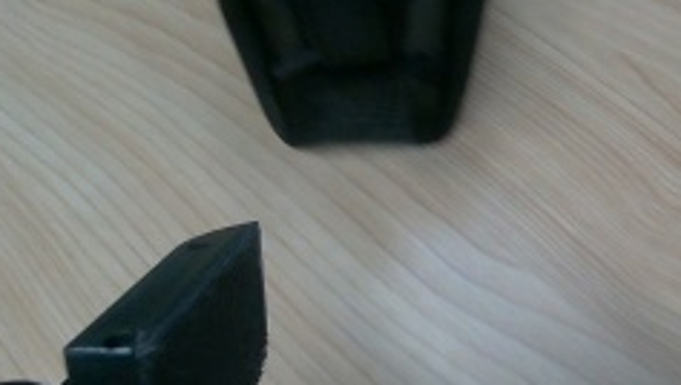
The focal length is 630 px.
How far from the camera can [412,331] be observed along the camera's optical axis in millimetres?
159

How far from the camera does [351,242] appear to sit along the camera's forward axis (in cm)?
18.0

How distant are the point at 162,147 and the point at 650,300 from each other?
15.7 cm

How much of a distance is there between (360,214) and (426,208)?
0.02 metres

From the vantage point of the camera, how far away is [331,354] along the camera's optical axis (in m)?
0.16

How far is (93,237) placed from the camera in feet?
0.64

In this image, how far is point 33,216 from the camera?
0.20 meters

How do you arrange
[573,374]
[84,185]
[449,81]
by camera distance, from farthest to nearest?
[84,185]
[449,81]
[573,374]

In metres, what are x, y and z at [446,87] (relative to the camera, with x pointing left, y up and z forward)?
(-0.032, 0.031, 0.187)

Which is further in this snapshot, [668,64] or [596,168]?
[668,64]

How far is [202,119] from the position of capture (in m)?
0.22

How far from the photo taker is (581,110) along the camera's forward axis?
20.2cm

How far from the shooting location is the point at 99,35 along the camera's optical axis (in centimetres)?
25.9

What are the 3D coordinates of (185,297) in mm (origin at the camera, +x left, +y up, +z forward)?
(18, -13, 77)

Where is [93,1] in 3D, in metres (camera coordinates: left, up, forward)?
(0.098, 0.077, 0.275)

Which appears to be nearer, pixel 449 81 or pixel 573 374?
pixel 573 374

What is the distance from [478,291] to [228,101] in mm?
112

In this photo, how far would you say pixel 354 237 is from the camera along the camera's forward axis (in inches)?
7.13

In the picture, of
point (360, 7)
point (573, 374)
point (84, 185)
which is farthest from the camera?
point (84, 185)

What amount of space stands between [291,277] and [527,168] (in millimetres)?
79

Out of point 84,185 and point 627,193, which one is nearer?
point 627,193

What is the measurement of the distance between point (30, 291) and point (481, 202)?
129 millimetres
